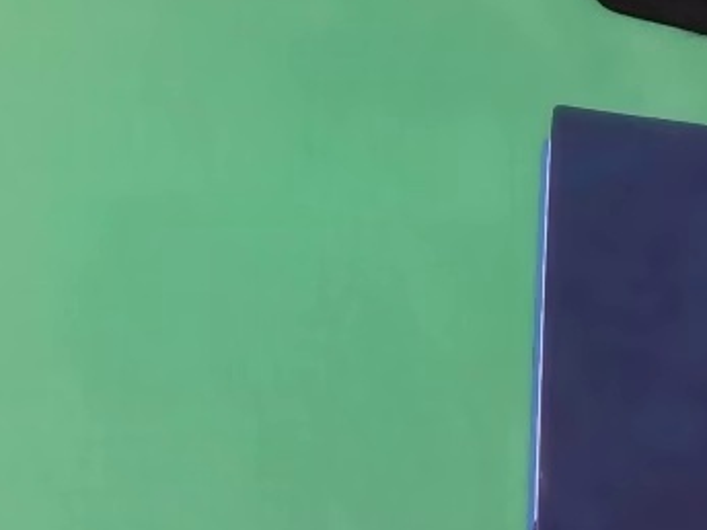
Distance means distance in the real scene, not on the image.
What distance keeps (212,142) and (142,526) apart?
134 millimetres

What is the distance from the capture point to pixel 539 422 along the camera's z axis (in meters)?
0.376

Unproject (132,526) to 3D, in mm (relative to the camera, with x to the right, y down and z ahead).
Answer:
(-63, 75, 358)

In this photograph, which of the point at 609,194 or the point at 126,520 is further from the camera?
the point at 609,194

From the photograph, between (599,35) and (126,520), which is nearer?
(126,520)

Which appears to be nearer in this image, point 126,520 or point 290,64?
point 126,520

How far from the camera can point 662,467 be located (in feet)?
1.215

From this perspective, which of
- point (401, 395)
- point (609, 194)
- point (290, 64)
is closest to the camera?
point (401, 395)

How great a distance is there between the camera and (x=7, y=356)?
381 millimetres

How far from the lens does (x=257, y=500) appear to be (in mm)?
365

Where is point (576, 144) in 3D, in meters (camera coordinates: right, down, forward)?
(0.074, -0.040, 0.417)

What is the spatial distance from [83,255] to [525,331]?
14.3 cm

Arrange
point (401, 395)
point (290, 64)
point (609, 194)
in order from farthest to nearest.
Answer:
point (290, 64) > point (609, 194) > point (401, 395)

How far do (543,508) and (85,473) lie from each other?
0.434 feet

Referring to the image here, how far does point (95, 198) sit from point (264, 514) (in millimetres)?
121

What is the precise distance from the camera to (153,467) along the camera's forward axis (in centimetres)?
36.7

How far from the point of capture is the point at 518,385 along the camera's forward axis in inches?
15.32

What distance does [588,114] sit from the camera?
1.382 ft

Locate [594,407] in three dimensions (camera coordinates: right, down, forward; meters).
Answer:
(0.071, 0.042, 0.378)

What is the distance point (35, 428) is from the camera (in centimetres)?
37.0

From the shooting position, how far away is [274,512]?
36.4cm

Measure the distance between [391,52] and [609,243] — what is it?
10.7cm
